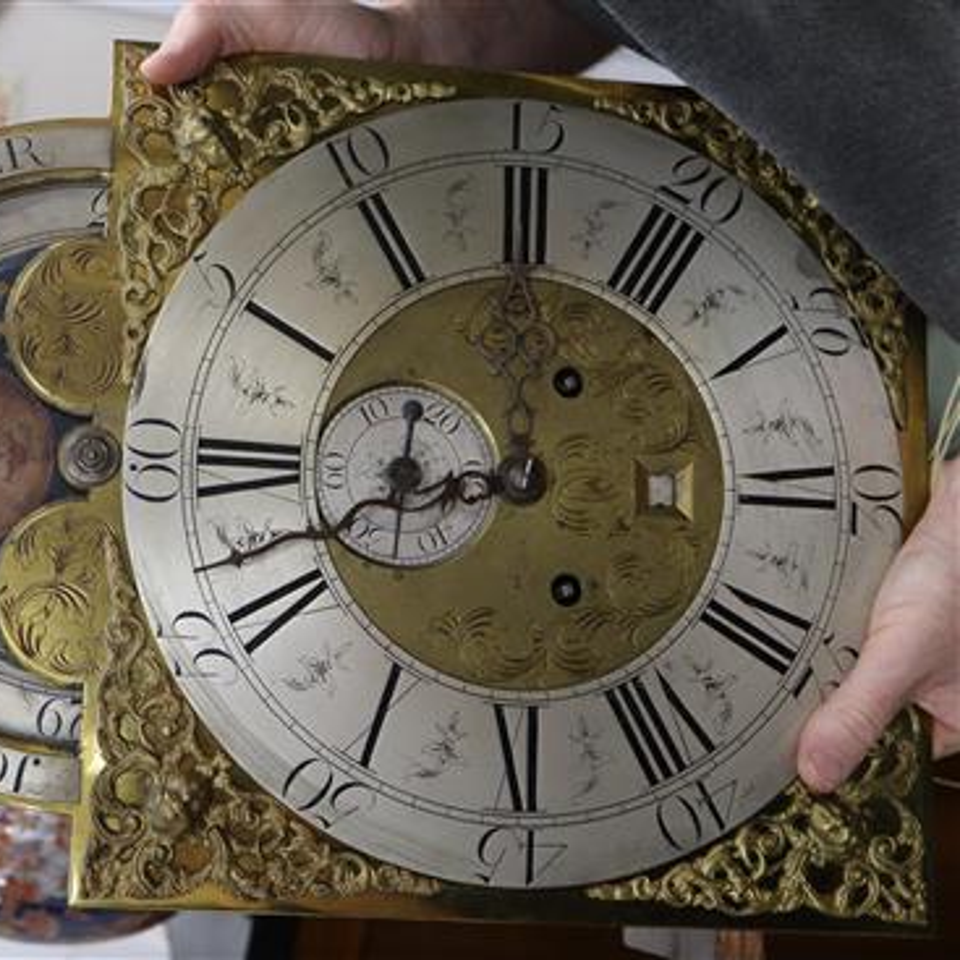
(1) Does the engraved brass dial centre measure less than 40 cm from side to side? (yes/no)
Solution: yes
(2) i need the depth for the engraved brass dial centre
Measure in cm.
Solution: ~86.2 cm
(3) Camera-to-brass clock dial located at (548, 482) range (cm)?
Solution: ~86.1 cm
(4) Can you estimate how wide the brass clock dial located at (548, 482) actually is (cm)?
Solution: ~27.6 cm
